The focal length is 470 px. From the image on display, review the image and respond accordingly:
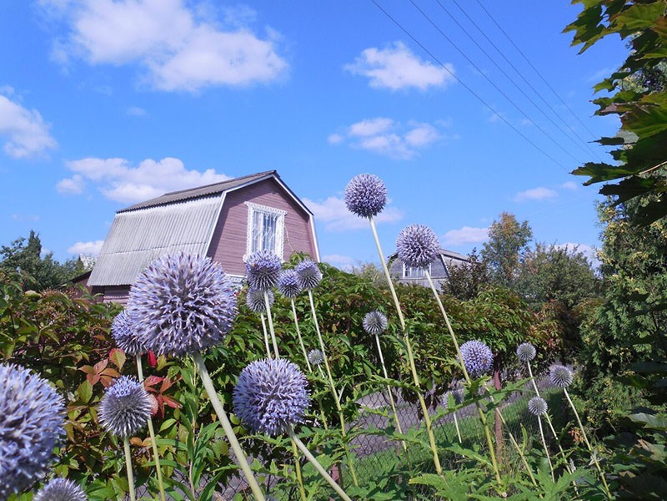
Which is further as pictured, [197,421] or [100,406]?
[197,421]

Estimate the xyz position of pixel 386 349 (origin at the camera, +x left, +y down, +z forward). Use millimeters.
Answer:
(-484, 902, 4250)

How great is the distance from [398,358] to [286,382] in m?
2.55

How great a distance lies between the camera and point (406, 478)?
2.60 metres

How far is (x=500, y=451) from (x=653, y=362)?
4.67 meters

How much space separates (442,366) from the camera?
4.23 m

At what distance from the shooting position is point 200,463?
6.42ft

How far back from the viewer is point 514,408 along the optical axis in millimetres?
10031

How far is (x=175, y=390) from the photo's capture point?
2701 millimetres

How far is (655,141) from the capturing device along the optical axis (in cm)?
105

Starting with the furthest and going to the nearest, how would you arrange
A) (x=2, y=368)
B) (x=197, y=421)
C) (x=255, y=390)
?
1. (x=197, y=421)
2. (x=255, y=390)
3. (x=2, y=368)

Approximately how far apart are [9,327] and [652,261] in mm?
6511

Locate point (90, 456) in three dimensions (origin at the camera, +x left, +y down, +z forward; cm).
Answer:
(125, 106, 239)

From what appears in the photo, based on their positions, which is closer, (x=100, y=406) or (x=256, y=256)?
(x=100, y=406)

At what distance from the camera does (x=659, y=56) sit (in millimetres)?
1123

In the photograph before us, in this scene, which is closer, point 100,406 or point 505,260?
point 100,406

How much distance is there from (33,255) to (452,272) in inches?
1192

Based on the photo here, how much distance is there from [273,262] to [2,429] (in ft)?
6.33

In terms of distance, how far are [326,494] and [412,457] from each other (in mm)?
1197

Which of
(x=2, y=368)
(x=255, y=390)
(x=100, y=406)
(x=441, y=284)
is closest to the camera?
(x=2, y=368)

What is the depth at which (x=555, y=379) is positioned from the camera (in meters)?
4.62

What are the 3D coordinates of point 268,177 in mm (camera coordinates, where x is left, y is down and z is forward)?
(3012, -3400, 21688)

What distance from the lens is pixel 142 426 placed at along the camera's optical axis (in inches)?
87.9
